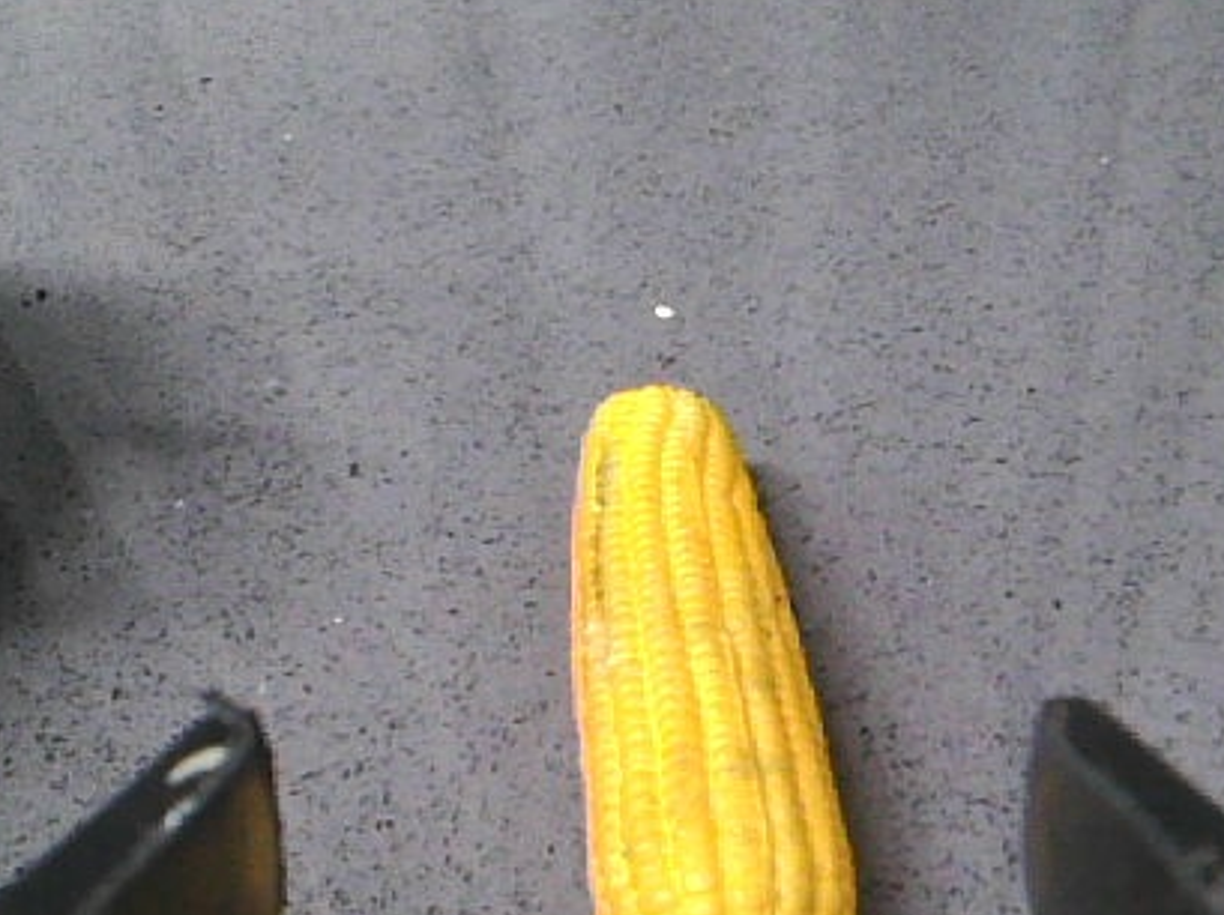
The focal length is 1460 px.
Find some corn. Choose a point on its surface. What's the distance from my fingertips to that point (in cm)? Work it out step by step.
Where the fingertips would meet: pixel (657, 803), depth: about 11.7 cm
Corn: pixel (719, 847), depth: about 26.3 cm
Ahead = object depth - fingertip depth = 26.3 - 11.7 = 14.6 cm
Right of the fingertips: about 1.2 cm
Down from the fingertips: about 4.8 cm
Distance = sqrt(ahead^2 + right^2 + down^2) = sqrt(14.6^2 + 1.2^2 + 4.8^2) = 15.4 cm
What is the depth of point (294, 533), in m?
0.396
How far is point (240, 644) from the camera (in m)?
0.368
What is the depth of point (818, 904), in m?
0.264
